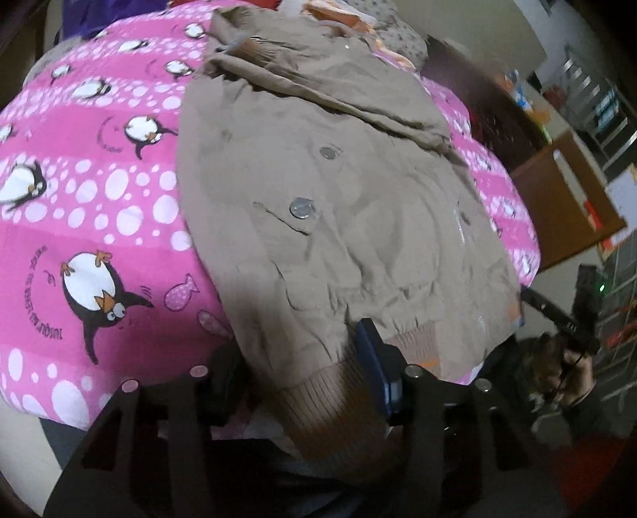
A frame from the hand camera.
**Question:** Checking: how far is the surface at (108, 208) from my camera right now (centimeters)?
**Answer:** About 11.1 cm from the camera.

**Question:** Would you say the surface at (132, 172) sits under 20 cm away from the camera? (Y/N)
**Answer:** Y

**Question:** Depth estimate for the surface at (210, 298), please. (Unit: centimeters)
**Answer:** 11.5 cm, roughly.

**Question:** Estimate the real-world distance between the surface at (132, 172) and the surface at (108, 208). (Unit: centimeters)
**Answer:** Estimated: 3.2 cm.

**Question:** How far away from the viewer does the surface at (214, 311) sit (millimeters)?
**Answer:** The camera is 113 mm from the surface at (214, 311).

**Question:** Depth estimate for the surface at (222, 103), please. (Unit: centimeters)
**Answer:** The camera is 17.4 cm from the surface at (222, 103).

